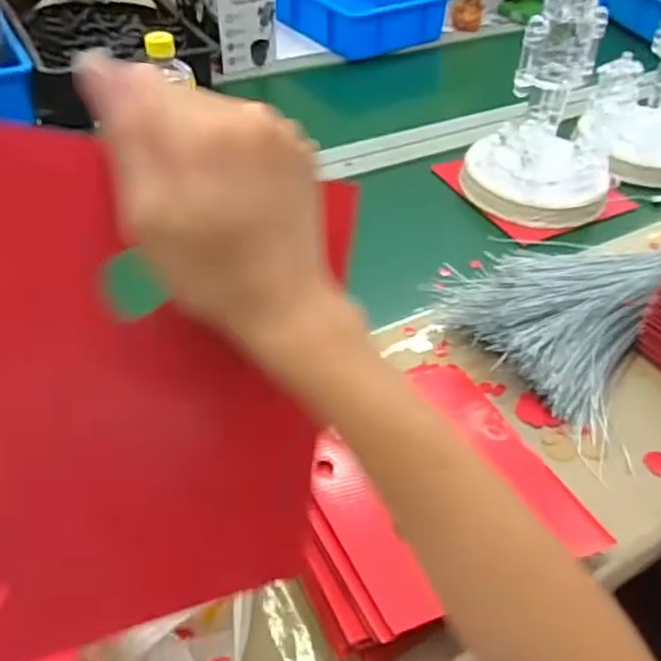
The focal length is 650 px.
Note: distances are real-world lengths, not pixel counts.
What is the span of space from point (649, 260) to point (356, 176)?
1.476 ft

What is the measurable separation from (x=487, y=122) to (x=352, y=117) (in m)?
0.532

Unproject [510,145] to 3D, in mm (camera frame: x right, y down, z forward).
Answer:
(242, -247, 867)

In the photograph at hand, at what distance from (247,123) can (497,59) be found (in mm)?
1279

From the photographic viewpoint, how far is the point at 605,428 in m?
0.615

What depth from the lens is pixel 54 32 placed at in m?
1.103

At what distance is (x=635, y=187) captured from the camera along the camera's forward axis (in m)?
0.964

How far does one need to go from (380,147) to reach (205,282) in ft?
2.624

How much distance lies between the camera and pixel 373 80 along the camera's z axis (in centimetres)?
138.7

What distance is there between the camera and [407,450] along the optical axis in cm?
27.7

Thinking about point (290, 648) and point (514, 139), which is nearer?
point (290, 648)

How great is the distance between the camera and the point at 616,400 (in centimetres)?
63.9

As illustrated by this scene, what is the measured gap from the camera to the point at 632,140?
3.386 ft

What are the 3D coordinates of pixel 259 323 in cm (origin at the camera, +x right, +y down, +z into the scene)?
(-2.8, -0.3, 25.7)

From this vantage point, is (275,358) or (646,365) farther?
(646,365)

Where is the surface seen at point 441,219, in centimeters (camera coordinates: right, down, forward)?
(17.6, -17.6, 102.5)

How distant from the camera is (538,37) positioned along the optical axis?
0.811 meters

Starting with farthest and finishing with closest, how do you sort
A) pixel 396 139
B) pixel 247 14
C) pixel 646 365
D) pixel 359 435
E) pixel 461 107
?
pixel 461 107 > pixel 247 14 > pixel 396 139 > pixel 646 365 > pixel 359 435

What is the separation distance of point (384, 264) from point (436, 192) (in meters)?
0.147

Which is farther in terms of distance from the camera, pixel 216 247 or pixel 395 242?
pixel 395 242

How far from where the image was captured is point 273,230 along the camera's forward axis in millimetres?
257

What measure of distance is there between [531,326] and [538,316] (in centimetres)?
1.8

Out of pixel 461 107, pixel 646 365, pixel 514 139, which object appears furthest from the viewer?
pixel 461 107
